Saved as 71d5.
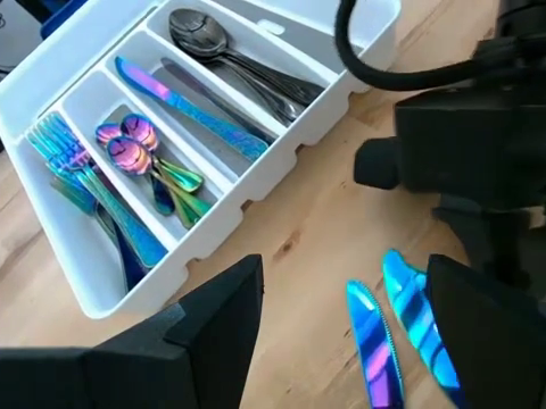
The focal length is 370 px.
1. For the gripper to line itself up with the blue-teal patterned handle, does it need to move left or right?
Left
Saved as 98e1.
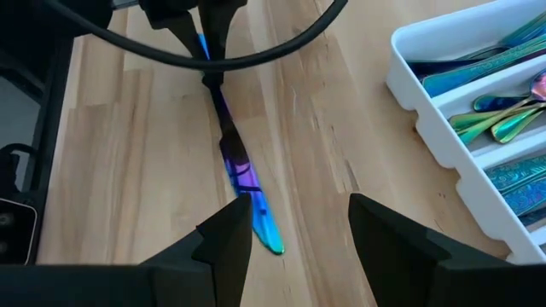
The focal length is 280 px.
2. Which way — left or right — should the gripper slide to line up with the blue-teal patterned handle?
Right
